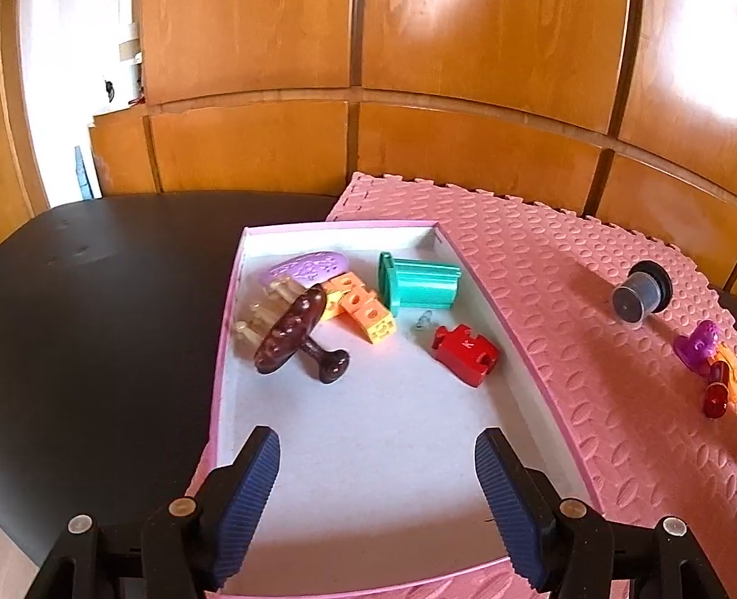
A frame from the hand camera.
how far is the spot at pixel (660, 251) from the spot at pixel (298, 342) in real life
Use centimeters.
About 56.0 cm
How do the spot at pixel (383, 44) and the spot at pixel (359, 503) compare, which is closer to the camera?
The spot at pixel (359, 503)
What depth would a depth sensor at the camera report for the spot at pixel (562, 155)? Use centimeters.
About 46.5 cm
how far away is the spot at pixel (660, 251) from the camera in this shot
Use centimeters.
About 45.1 cm
